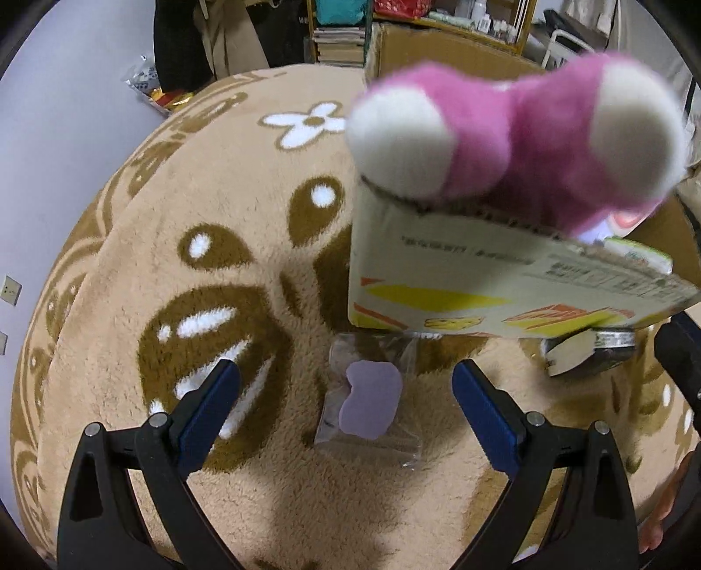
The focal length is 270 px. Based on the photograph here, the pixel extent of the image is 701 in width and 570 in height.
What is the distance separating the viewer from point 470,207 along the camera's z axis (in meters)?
0.04

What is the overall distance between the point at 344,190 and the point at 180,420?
6.62 inches

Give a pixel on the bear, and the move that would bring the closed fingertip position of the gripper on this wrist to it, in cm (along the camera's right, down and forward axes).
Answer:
(517, 132), offset (3.1, -6.3, -9.5)

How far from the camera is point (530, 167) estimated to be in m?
0.04

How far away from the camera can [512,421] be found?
0.211 feet

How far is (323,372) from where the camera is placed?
0.14 metres

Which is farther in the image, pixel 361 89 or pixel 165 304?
pixel 361 89

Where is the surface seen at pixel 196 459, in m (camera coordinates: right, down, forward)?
(-0.047, 0.054, 0.062)

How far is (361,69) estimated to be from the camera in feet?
1.01

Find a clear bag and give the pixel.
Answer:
(370, 404)

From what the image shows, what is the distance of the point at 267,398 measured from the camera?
0.452 ft

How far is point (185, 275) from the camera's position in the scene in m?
0.16

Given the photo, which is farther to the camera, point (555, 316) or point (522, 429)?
point (555, 316)

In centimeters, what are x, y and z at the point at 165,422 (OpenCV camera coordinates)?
(-5.6, 4.2, 6.2)

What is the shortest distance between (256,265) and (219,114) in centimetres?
23.9

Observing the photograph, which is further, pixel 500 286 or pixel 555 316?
pixel 555 316

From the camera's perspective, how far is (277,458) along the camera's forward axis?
0.12 metres

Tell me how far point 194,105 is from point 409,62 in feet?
1.14

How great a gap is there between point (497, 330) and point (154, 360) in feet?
0.68
